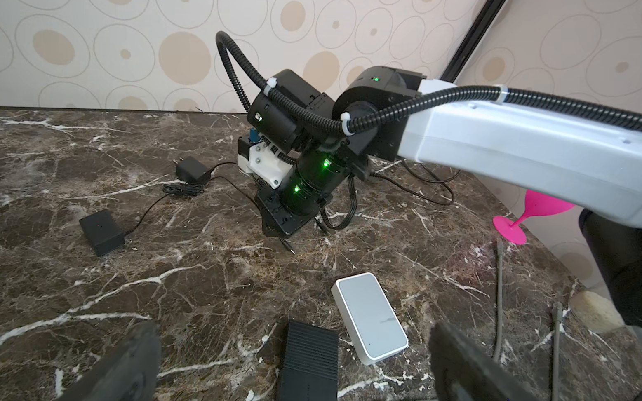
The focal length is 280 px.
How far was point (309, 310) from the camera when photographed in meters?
0.400

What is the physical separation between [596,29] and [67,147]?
1060 millimetres

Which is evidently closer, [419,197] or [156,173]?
[156,173]

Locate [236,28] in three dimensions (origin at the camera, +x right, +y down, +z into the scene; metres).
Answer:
(-0.180, -0.342, 0.554)

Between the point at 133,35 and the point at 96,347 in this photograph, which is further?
the point at 133,35

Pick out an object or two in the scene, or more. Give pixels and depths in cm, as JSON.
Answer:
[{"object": "white box-shaped switch", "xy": [370, 317], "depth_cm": 40.2}]

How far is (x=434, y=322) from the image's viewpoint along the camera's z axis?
1.504 ft

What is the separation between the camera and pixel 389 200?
616 millimetres

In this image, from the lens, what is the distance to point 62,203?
0.369 meters

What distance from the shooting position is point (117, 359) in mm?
73

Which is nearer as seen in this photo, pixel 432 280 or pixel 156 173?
pixel 156 173

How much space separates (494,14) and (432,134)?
781 millimetres

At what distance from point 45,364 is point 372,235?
0.473m

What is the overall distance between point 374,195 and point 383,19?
0.418 metres

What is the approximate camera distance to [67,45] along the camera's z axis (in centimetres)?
44.4

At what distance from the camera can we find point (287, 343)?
33.8cm

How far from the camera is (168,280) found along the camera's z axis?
359mm

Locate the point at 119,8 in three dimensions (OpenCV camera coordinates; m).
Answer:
(-0.362, -0.322, 0.443)
